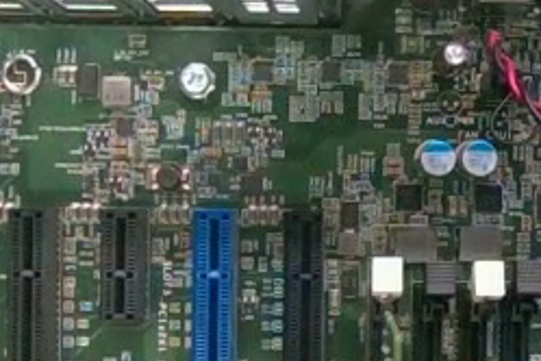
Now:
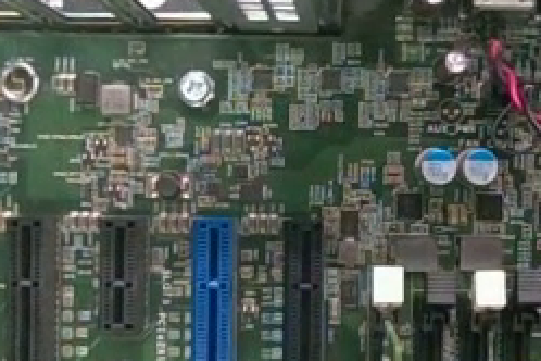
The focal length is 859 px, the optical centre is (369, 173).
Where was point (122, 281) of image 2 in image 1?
[123, 272]
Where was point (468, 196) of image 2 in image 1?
[467, 188]
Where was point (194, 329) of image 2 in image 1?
[194, 319]
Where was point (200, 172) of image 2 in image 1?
[201, 164]
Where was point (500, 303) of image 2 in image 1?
[499, 293]
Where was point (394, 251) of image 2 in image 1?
[393, 242]
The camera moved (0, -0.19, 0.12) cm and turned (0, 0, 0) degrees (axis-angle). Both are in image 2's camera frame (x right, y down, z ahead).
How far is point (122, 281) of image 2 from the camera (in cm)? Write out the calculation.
In image 1: (123, 272)
Lens distortion: small
Without the rotation = (123, 272) rotated by (0, 0, 0) degrees = (123, 272)
Disparity in y = 272 - 281 = -9 px, too small to triangulate
Depth ~ 19.2 cm
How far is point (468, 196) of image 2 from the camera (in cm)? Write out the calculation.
In image 1: (467, 188)
Lens distortion: small
Without the rotation = (467, 188) rotated by (0, 0, 0) degrees = (467, 188)
Disparity in y = 188 - 196 = -8 px, too small to triangulate
Depth ~ 20.3 cm
